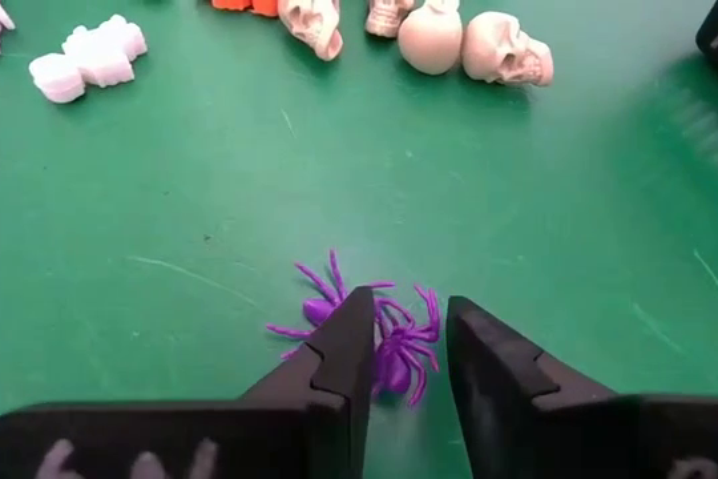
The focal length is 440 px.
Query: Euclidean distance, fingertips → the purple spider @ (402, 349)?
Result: 9 mm
